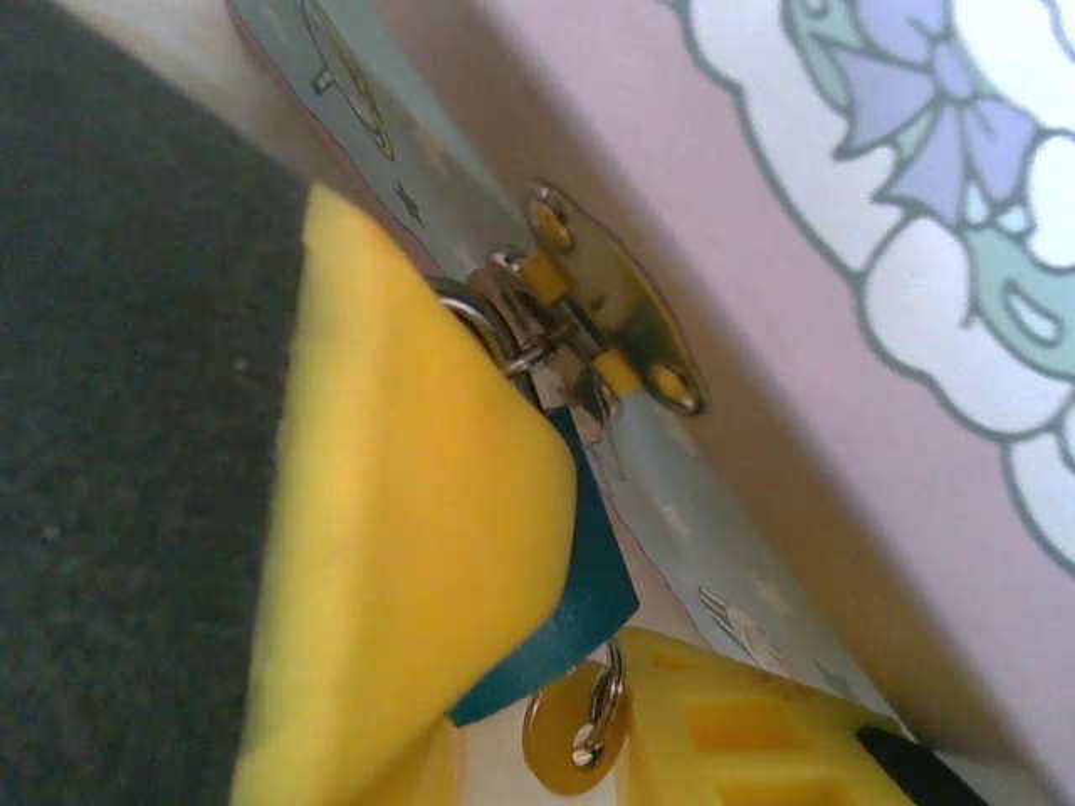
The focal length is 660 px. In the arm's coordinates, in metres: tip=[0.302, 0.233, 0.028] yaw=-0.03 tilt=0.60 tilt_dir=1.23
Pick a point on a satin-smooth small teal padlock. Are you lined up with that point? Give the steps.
Satin-smooth small teal padlock: pixel (580, 580)
Spot straight below the gripper: (542, 659)
Error right in the image: about -0.002 m
Error up in the image: about 0.015 m
Image right, in the arm's axes = (cos(yaw), sin(yaw)) = (cos(-0.03), sin(-0.03)) = (1.000, -0.030)
Image up, in the arm's axes = (-sin(yaw), cos(yaw)) = (0.030, 1.000)
Move = error right * image right + error up * image up = -0.002 * (1.000, -0.030) + 0.015 * (0.030, 1.000) = (-0.002, 0.015) m
Goal = tip + move = (0.302, 0.233) + (-0.002, 0.015) = (0.300, 0.248) m
Distance to move = sqrt((-0.002)^2 + 0.015^2) = 0.015 m
Lined up (within 0.02 m)? 0.015 < 0.02, so yes
